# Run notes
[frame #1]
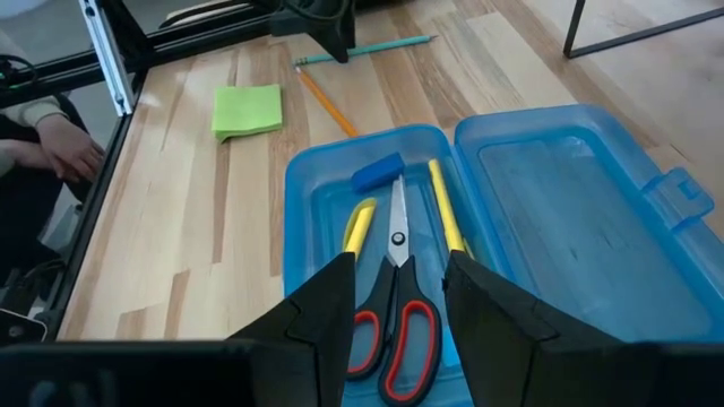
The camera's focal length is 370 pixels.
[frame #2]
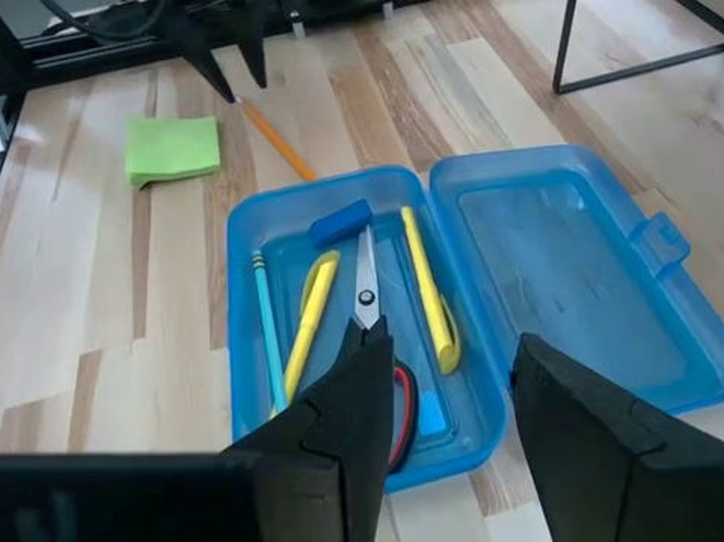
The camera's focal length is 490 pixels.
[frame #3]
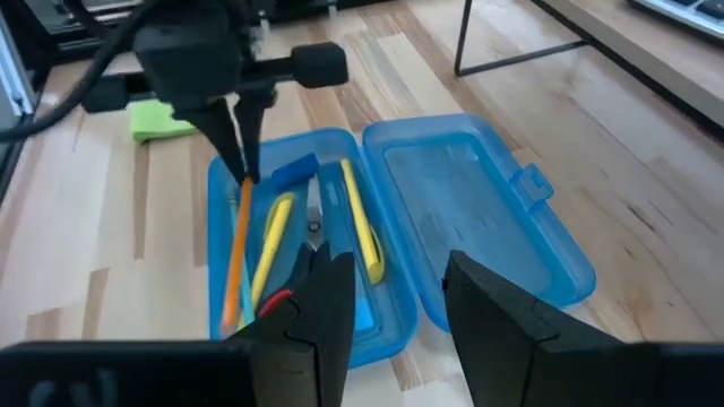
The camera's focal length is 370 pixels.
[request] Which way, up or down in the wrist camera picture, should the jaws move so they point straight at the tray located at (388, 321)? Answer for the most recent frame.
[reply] down
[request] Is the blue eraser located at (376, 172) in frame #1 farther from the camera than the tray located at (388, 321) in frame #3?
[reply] Yes.
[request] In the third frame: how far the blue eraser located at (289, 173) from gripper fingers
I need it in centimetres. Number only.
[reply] 27.6
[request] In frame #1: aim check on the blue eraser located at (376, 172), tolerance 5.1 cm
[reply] Yes.
